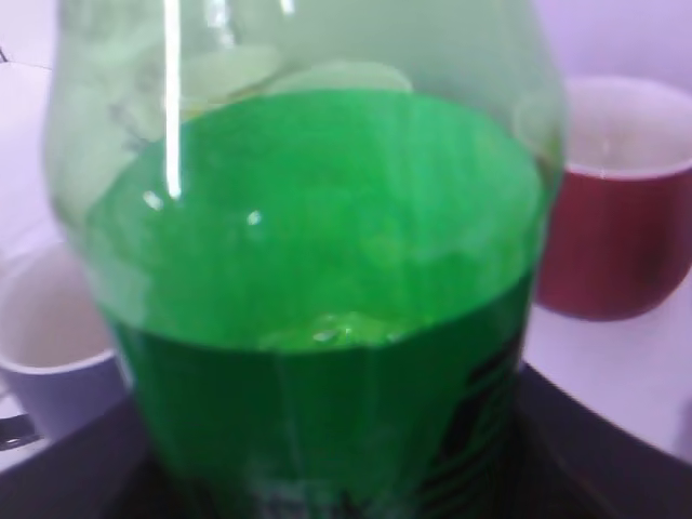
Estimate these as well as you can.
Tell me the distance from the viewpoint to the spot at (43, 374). Close to 17.5 cm.
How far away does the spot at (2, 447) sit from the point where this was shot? The spot at (2, 447) sits about 21.9 cm away.
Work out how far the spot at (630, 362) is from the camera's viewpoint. Somewhere near 23.1 cm.
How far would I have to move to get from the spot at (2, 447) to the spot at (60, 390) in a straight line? Straight line: 7.1 cm.
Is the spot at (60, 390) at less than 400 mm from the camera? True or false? true
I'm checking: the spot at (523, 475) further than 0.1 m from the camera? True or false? false
